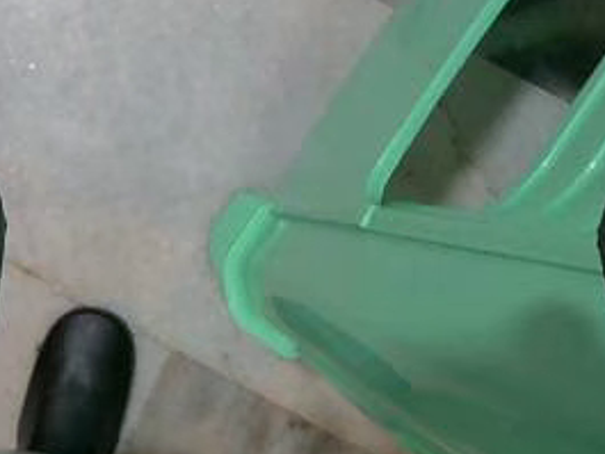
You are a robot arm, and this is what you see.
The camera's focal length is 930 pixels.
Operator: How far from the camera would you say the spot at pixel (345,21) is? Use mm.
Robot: 672
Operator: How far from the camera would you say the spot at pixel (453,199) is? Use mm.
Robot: 705
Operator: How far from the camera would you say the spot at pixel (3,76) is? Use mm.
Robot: 635
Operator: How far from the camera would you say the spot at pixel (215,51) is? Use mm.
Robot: 658
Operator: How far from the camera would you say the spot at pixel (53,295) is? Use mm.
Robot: 651
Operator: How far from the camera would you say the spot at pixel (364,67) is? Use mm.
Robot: 544
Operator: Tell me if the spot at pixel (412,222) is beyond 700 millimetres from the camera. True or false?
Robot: False
